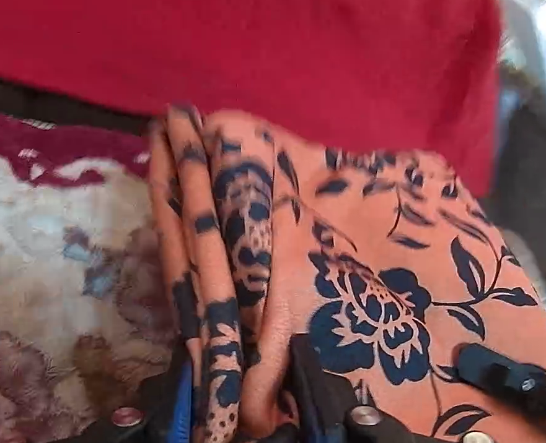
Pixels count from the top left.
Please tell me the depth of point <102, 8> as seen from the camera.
Roughly 300 mm.
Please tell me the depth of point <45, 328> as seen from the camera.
Roughly 173 mm.
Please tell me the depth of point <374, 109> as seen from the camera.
Roughly 474 mm.
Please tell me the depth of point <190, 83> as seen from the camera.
Roughly 362 mm.
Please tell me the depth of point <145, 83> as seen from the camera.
Roughly 342 mm.
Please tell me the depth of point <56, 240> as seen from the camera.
Roughly 223 mm.
